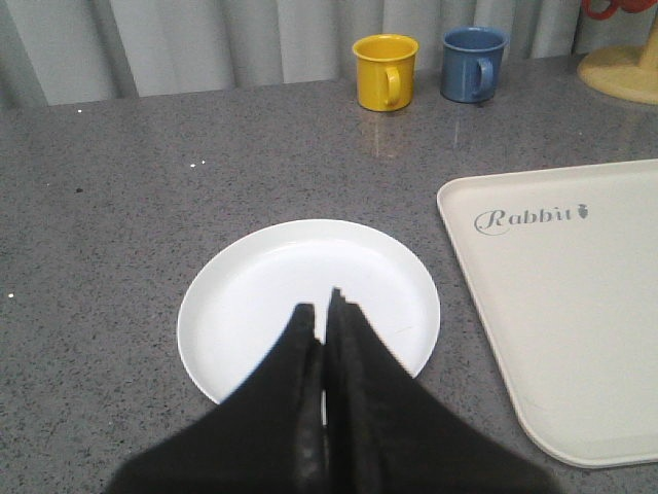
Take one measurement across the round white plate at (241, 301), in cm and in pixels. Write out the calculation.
Physical size: about 18.5 cm
Opposite edges: (178, 322), (435, 287)
Apparent size = sqrt((435 - 178)^2 + (322 - 287)^2) = 259 px
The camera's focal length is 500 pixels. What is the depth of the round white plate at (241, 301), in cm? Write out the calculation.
Depth = focal length * physical size / apparent size = 500 * 18.5 / 259 = 35.7 cm
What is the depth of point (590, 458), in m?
0.28
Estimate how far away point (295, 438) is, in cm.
6.6
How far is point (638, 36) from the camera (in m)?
0.69
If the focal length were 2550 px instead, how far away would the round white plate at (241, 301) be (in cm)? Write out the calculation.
Depth = focal length * physical size / apparent size = 2550 * 18.5 / 259 = 182.1 cm
